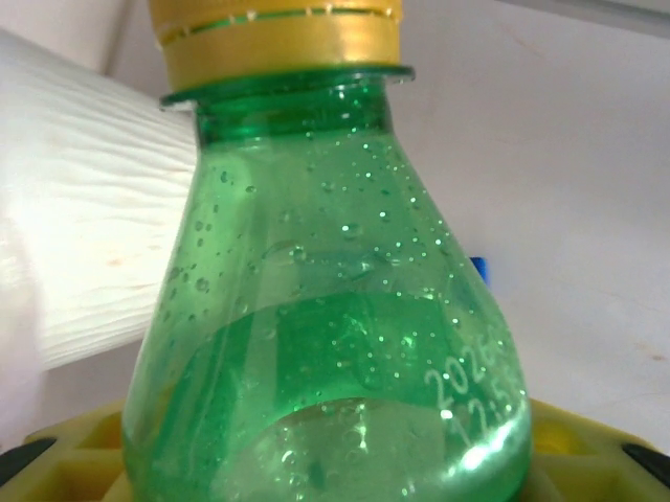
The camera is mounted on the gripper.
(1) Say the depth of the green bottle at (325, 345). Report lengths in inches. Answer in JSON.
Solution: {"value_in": 2}
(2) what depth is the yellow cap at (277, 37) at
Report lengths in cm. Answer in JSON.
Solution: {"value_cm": 6}
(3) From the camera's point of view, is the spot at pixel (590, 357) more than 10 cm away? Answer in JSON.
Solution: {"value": true}
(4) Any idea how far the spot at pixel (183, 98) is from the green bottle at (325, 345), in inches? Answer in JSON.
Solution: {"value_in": 2}
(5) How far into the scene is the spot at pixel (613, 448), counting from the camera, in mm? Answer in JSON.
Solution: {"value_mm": 63}
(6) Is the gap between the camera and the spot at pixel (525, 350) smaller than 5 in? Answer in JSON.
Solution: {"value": false}
